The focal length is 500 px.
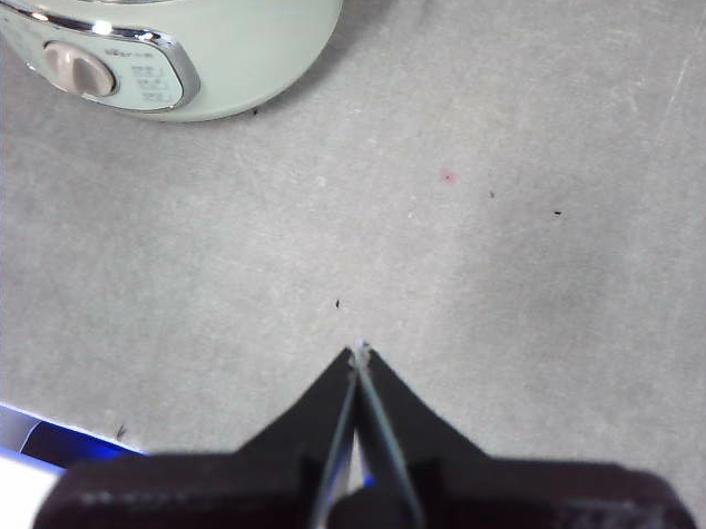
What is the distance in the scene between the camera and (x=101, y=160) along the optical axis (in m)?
0.38

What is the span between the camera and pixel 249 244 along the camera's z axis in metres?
0.37

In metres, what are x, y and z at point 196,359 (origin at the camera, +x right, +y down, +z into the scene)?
(-0.107, 0.065, 0.348)

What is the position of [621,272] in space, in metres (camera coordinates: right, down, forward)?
(0.206, 0.006, 0.382)

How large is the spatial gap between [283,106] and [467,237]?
17.9 cm

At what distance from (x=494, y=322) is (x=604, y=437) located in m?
0.11

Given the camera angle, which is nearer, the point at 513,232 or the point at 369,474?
the point at 369,474

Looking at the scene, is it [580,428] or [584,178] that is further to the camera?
[584,178]

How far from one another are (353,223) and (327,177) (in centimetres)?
4.2

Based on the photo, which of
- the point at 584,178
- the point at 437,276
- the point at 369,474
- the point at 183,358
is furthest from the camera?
the point at 584,178

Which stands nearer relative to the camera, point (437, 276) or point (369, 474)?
point (369, 474)

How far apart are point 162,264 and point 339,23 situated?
246 millimetres

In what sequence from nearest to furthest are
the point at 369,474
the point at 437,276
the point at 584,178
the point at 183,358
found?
the point at 369,474, the point at 183,358, the point at 437,276, the point at 584,178

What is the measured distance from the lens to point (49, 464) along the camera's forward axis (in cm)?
32.8

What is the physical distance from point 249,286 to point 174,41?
0.16 metres

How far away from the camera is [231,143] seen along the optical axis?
391 millimetres

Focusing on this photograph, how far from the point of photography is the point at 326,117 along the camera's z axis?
0.40 metres

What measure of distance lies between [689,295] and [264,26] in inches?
14.24

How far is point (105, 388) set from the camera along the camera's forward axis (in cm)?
33.9

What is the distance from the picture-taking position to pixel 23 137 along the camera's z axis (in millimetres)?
380

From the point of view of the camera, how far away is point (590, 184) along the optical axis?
39.9 cm

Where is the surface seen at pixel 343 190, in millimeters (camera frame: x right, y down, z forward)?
(-7, -57, 387)

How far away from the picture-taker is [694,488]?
34.4 centimetres
